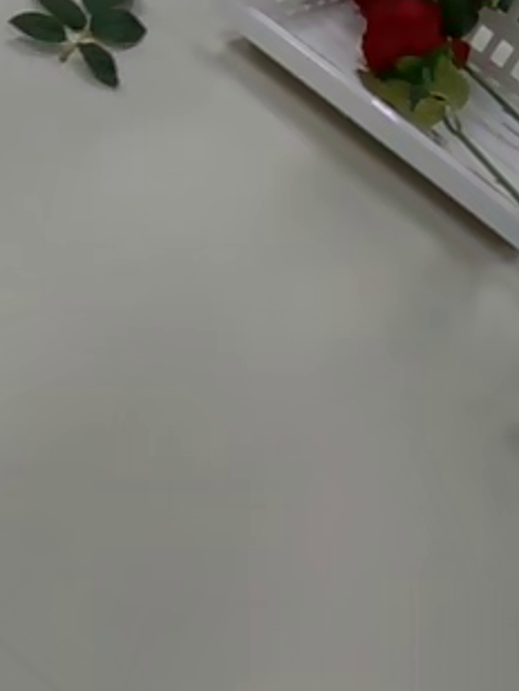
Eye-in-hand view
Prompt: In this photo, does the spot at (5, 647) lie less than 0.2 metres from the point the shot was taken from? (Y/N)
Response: N.

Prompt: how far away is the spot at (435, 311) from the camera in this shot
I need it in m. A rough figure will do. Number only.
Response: 0.63

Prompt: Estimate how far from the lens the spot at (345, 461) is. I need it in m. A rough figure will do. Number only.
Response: 0.50

